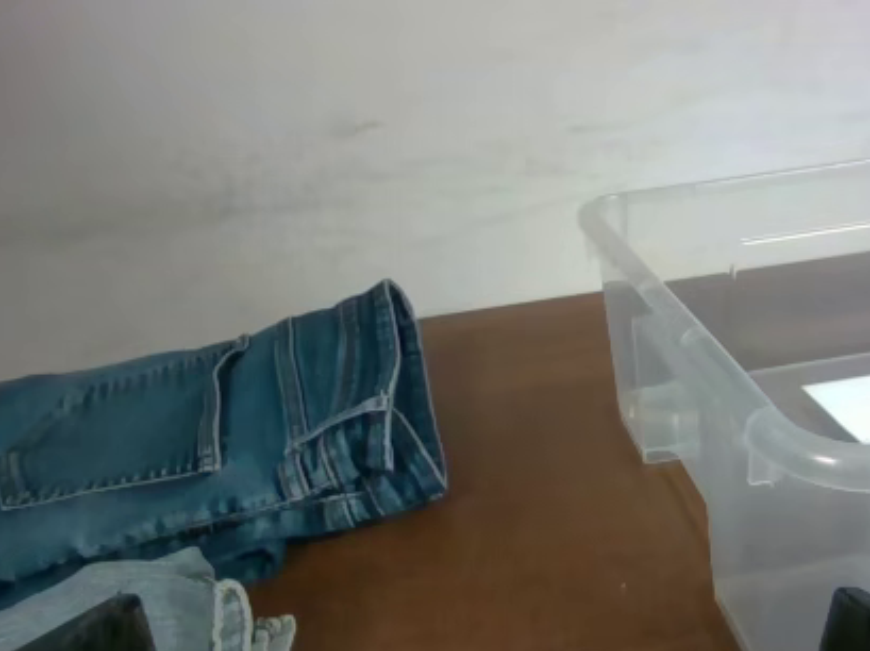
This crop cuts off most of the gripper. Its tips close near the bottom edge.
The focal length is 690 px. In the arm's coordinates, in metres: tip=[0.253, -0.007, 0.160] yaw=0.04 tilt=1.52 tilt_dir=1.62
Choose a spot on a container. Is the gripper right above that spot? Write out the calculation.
Container: at (854, 269)
Spot straight below the gripper: below the picture
Offset right in the picture: about 0.220 m
Offset up in the picture: about 0.355 m
Picture right, in the arm's axes = (cos(yaw), sin(yaw)) = (cos(0.04), sin(0.04)) = (0.999, 0.040)
Picture up, in the arm's axes = (-sin(yaw), cos(yaw)) = (-0.040, 0.999)
Move = offset right * picture right + offset up * picture up = 0.220 * (0.999, 0.040) + 0.355 * (-0.040, 0.999) = (0.206, 0.363) m
Goal = tip + move = (0.253, -0.007) + (0.206, 0.363) = (0.459, 0.356) m
Length of the move = sqrt(0.206^2 + 0.363^2) = 0.417 m
Lined up (within 0.02 m)? 0.417 >= 0.02, so no
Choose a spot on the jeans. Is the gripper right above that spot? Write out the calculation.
Jeans: at (243, 445)
Spot straight below the gripper: below the picture
Offset right in the picture: about -0.166 m
Offset up in the picture: about 0.274 m
Picture right, in the arm's axes = (cos(yaw), sin(yaw)) = (cos(0.04), sin(0.04)) = (0.999, 0.040)
Picture up, in the arm's axes = (-sin(yaw), cos(yaw)) = (-0.040, 0.999)
Move = offset right * picture right + offset up * picture up = -0.166 * (0.999, 0.040) + 0.274 * (-0.040, 0.999) = (-0.177, 0.267) m
Goal = tip + move = (0.253, -0.007) + (-0.177, 0.267) = (0.076, 0.260) m
Length of the move = sqrt((-0.177)^2 + 0.267^2) = 0.320 m
Lined up (within 0.02 m)? 0.320 >= 0.02, so no
